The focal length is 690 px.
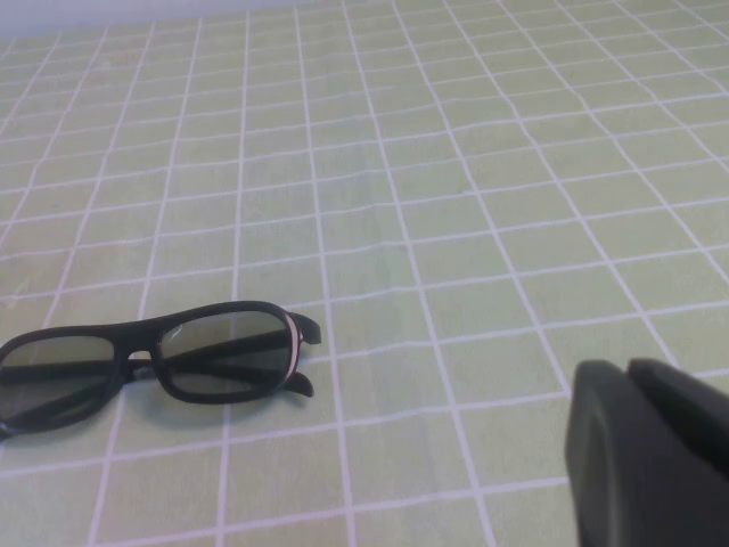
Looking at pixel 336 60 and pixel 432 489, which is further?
pixel 336 60

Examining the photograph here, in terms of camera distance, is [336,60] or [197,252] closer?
[197,252]

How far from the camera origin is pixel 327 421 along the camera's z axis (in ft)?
0.94

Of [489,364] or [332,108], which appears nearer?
[489,364]

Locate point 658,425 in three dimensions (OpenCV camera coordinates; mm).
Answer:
(38, 18, 89)

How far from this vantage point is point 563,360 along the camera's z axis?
0.985 feet

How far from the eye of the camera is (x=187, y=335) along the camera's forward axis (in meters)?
0.30

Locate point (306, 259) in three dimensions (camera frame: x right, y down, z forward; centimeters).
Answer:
(-2.9, -1.5, 37.1)

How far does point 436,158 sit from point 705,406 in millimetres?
361

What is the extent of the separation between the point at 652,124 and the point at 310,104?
23.9cm

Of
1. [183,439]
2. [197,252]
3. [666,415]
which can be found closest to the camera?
[666,415]

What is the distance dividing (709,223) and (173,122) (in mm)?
364

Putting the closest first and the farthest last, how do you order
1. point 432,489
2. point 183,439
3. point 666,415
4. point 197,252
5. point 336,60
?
point 666,415 → point 432,489 → point 183,439 → point 197,252 → point 336,60

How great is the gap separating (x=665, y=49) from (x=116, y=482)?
506 mm

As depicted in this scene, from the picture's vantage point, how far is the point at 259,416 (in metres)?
0.29

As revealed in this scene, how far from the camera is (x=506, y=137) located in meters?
0.46

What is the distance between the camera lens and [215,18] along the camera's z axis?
677 mm

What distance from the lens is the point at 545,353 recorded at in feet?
1.00

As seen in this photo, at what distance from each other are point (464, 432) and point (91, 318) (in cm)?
19.7

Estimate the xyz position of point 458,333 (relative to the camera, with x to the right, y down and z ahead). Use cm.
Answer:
(4.5, 2.1, 31.8)

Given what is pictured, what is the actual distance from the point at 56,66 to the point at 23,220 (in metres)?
0.25

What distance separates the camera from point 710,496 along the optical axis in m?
0.07

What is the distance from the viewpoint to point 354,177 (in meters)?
0.43
